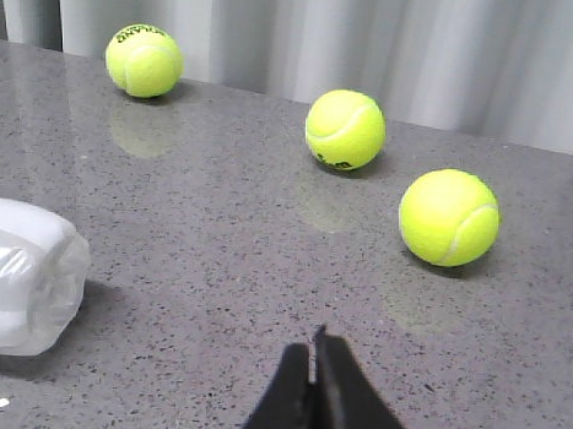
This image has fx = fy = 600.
[request] Tell me the distance from the viewpoint to pixel x=291, y=354. [m] Answer in JSON.
[reply] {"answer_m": 0.107}
[request] how far away is pixel x=74, y=14 from the camera in this shot
[m] Answer in JSON.
[reply] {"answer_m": 0.645}
[request] Please tell me the depth of pixel x=394, y=140 as seen from the camera. [m] Answer in JSON.
[reply] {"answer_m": 0.588}
[request] What's the camera depth reading for pixel x=288, y=180? [m] Answer in JSON.
[reply] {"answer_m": 0.497}
[request] Estimate depth: pixel x=66, y=91. [m] Answer in JSON.
[reply] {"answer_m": 0.583}
[request] Report the depth value at pixel x=58, y=130. [m] Answer in JSON.
[reply] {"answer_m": 0.516}
[request] What is the true 3D distance from pixel x=394, y=140 to pixel x=66, y=91? [m] Answer in JSON.
[reply] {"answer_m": 0.316}
